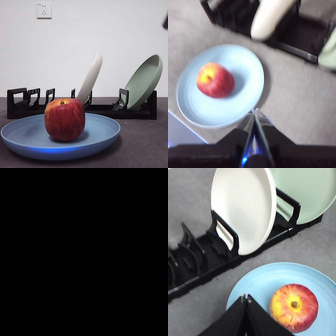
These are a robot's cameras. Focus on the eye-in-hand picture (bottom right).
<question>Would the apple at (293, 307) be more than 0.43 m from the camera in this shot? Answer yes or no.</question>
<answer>No.</answer>
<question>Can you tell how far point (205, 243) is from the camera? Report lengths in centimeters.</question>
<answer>47.2</answer>
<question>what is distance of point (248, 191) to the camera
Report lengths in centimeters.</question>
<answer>41.4</answer>
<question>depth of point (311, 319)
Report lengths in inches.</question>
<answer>11.6</answer>
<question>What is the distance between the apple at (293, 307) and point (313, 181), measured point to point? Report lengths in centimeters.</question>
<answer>29.5</answer>
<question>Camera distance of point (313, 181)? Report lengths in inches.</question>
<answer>18.3</answer>
